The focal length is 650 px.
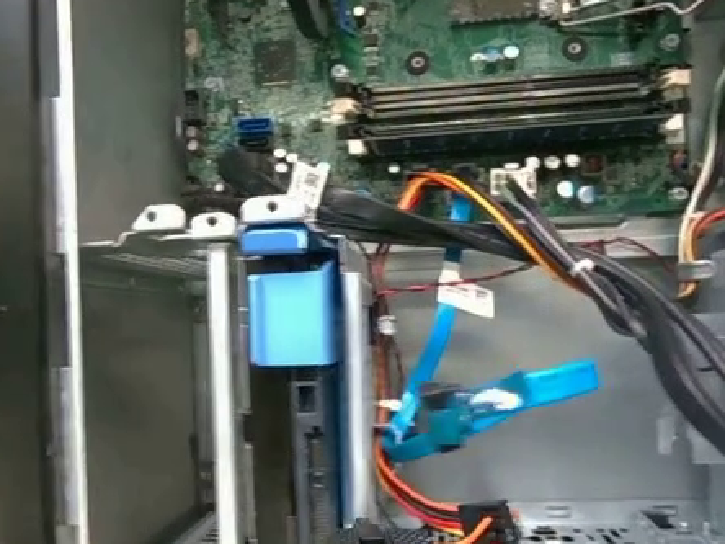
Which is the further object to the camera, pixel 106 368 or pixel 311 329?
pixel 106 368

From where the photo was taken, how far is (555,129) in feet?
0.968

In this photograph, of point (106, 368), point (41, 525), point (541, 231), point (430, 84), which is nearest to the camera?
point (41, 525)

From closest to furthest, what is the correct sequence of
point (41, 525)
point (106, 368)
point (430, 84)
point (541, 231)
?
point (41, 525)
point (106, 368)
point (541, 231)
point (430, 84)

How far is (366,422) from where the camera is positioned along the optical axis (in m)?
0.192

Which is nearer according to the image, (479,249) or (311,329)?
(311,329)

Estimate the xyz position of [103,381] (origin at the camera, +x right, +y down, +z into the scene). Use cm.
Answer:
(-9.8, 4.1, 23.7)

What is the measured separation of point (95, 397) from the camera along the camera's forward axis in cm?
22.9

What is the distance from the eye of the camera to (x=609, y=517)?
31.5cm

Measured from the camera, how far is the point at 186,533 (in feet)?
0.872

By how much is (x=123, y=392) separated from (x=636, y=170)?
0.251 m

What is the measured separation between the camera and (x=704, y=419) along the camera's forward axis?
20.3 cm

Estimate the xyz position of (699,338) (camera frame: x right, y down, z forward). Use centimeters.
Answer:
(11.8, 2.4, 23.1)

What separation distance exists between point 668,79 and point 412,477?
223mm

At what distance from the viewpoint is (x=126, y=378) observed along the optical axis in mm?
256

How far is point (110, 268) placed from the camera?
24.6 cm

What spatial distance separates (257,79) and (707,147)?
217mm

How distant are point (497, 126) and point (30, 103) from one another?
0.193 m

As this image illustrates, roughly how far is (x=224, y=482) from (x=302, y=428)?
28 millimetres

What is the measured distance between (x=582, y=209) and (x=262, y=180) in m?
0.153

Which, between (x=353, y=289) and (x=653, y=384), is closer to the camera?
(x=353, y=289)

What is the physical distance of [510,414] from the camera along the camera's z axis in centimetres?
20.6

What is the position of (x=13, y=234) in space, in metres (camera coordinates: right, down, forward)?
(-0.096, -0.010, 0.174)
